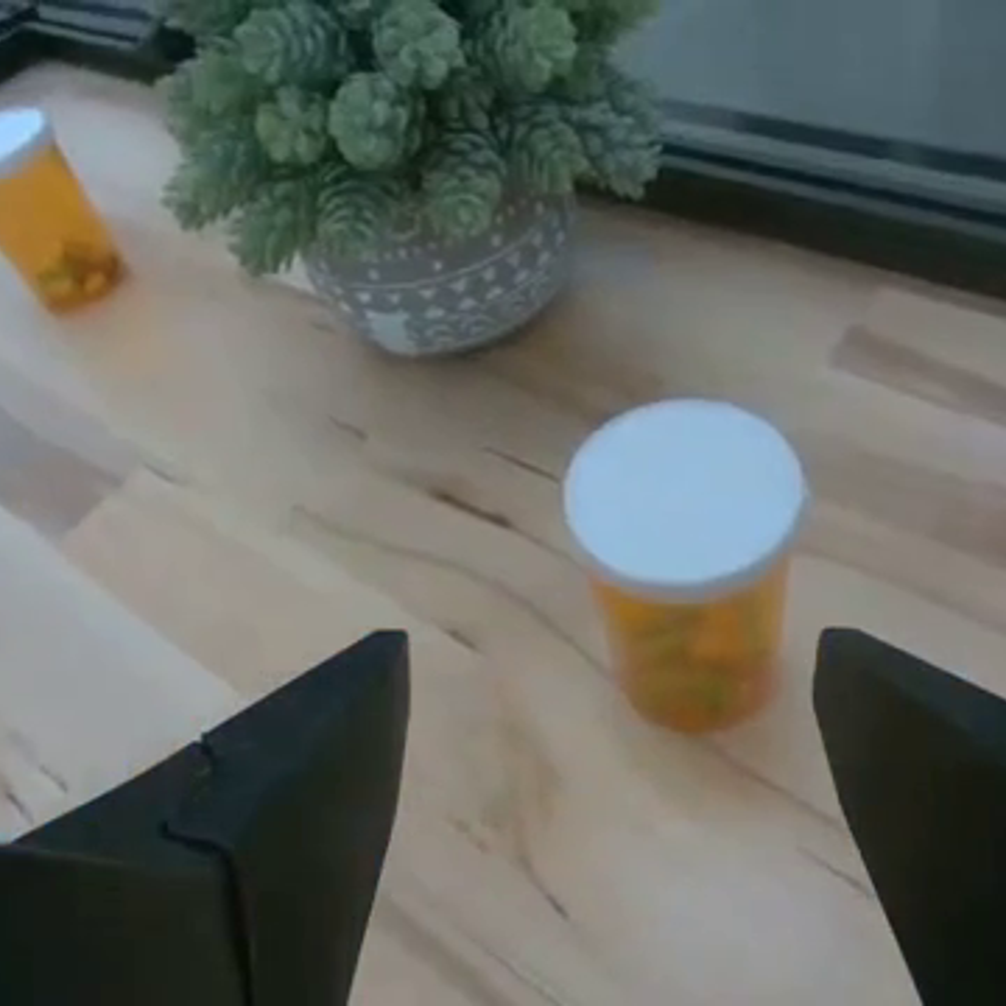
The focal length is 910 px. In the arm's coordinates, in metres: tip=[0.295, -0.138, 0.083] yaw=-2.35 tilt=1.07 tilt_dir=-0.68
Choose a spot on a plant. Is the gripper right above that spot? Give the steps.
Plant: at (420, 141)
Going straight down, the gripper lands at: (668, 915)
Error right in the picture ≈ -0.041 m
Error up in the picture ≈ 0.159 m
Picture right, in the arm's axes = (cos(yaw), sin(yaw)) = (cos(-2.35), sin(-2.35)) = (-0.703, -0.711)
Picture up, in the arm's axes = (-sin(yaw), cos(yaw)) = (0.711, -0.703)
Move = error right * picture right + error up * picture up = -0.041 * (-0.703, -0.711) + 0.159 * (0.711, -0.703) = (0.142, -0.083) m
Goal = tip + move = (0.295, -0.138) + (0.142, -0.083) = (0.437, -0.221) m
Distance to move = sqrt(0.142^2 + (-0.083)^2) = 0.164 m
Lined up (within 0.02 m)? 0.164 >= 0.02, so no
